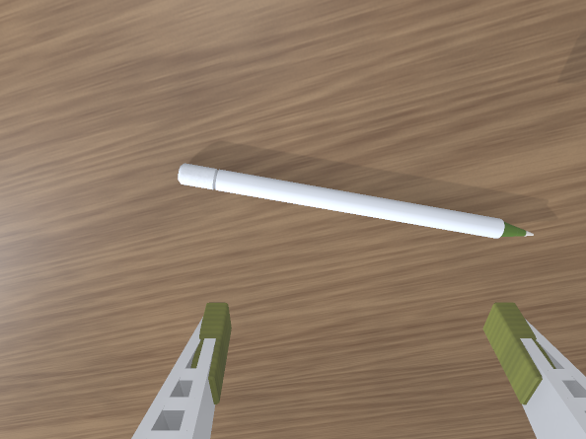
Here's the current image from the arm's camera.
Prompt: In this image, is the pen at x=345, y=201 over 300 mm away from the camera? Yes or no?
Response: No.

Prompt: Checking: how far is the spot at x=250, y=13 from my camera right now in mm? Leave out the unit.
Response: 117

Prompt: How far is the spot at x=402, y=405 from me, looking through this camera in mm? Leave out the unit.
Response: 219

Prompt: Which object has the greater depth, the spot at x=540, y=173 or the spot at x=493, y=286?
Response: spot at x=493, y=286

